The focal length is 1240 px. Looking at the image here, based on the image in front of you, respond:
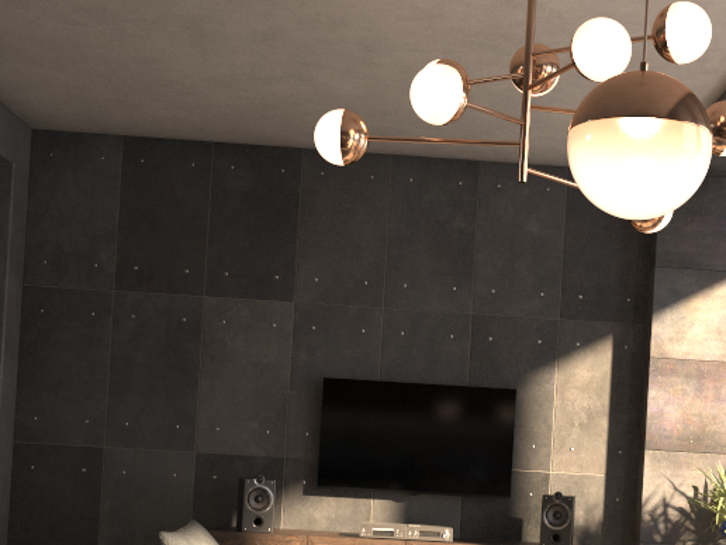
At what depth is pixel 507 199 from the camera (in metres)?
8.35

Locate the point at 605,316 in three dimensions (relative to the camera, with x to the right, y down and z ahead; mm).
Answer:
(1612, 281, 8205)

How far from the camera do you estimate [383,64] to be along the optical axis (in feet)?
21.4

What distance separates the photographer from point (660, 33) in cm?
401

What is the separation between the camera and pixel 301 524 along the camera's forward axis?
810cm

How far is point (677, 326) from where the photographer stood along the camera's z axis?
26.2 ft

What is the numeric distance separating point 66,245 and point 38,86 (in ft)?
4.15

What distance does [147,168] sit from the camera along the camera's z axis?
27.8ft

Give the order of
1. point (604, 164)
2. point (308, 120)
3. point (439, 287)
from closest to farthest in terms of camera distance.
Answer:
1. point (604, 164)
2. point (308, 120)
3. point (439, 287)

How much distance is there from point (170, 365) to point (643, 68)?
256 inches

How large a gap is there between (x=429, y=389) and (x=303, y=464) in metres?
0.97

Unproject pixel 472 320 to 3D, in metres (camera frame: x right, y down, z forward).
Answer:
(0.72, 0.31, 8.24)

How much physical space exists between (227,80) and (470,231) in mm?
2051

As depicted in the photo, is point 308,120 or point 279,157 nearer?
point 308,120

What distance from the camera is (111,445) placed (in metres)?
8.22

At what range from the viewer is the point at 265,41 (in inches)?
250

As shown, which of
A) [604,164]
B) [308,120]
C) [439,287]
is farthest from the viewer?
[439,287]

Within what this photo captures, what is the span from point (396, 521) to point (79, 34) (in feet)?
11.7

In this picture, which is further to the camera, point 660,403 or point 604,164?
point 660,403

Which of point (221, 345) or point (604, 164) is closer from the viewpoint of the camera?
point (604, 164)

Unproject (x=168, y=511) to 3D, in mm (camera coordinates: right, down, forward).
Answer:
(-1273, 1560, 8146)

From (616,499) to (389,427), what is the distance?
1.59 metres

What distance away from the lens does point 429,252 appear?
27.3 feet
